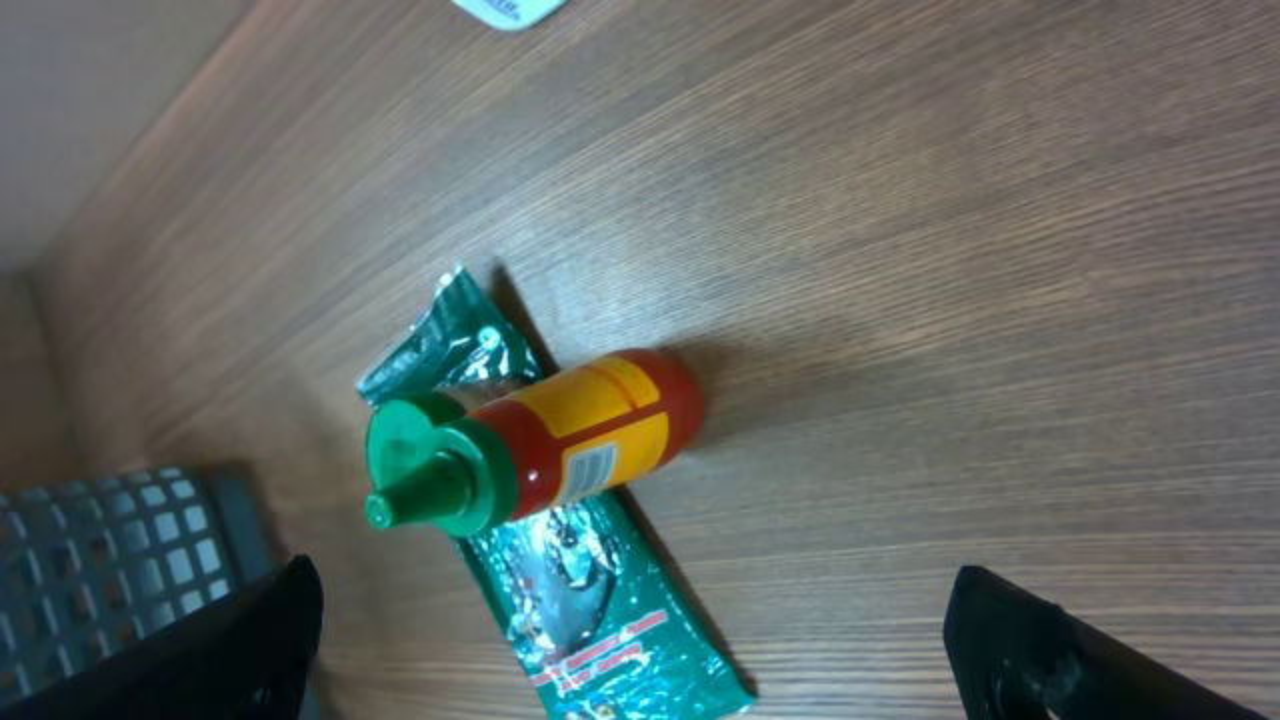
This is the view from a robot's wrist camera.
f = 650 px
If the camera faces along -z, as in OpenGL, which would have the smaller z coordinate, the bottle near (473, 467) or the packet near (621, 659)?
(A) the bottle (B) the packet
B
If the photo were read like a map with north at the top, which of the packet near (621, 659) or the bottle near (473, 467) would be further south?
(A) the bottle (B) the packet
B
